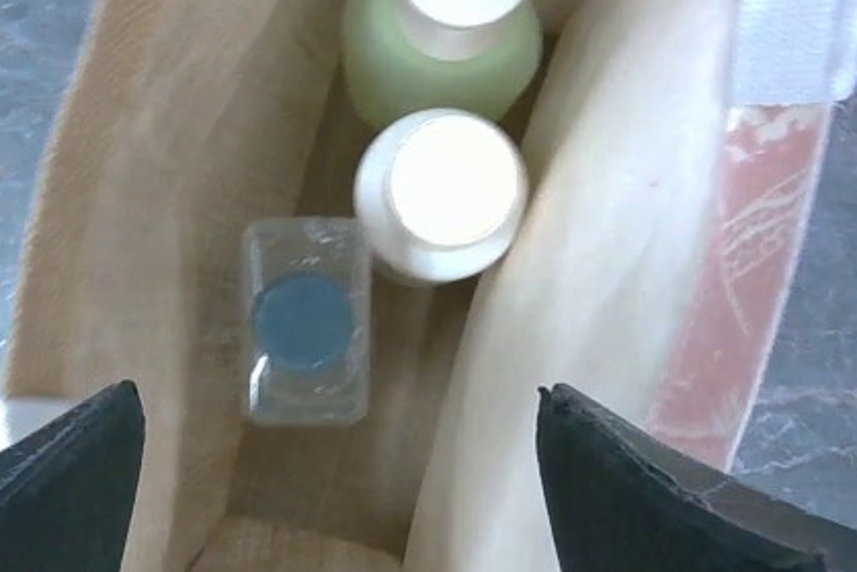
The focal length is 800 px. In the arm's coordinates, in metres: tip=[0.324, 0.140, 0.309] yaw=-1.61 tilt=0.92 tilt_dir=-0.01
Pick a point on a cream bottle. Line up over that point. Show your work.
Cream bottle: at (439, 179)
Going straight down, the gripper lands at: (349, 381)
Offset right in the image ≈ 0.032 m
Offset up in the image ≈ 0.072 m
Image right, in the arm's axes = (cos(yaw), sin(yaw)) = (cos(-1.61), sin(-1.61)) = (-0.039, -0.999)
Image up, in the arm's axes = (-sin(yaw), cos(yaw)) = (0.999, -0.039)
Move = offset right × image right + offset up × image up = 0.032 × (-0.039, -0.999) + 0.072 × (0.999, -0.039) = (0.071, -0.035) m
New position = tip + move = (0.324, 0.140) + (0.071, -0.035) = (0.395, 0.105) m
Length of the move = √(0.071² + (-0.035)²) = 0.079 m
Lined up before moving (within 0.02 m)? 0.079 ≥ 0.02, so no
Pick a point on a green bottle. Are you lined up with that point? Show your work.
Green bottle: at (439, 21)
Going straight down, the gripper lands at: (349, 381)
Offset right in the image ≈ 0.030 m
Offset up in the image ≈ 0.119 m
Image right, in the arm's axes = (cos(yaw), sin(yaw)) = (cos(-1.61), sin(-1.61)) = (-0.039, -0.999)
Image up, in the arm's axes = (-sin(yaw), cos(yaw)) = (0.999, -0.039)
Move = offset right × image right + offset up × image up = 0.030 × (-0.039, -0.999) + 0.119 × (0.999, -0.039) = (0.118, -0.035) m
New position = tip + move = (0.324, 0.140) + (0.118, -0.035) = (0.442, 0.105) m
Length of the move = √(0.118² + (-0.035)²) = 0.123 m
Lined up (within 0.02 m)? 0.123 ≥ 0.02, so no
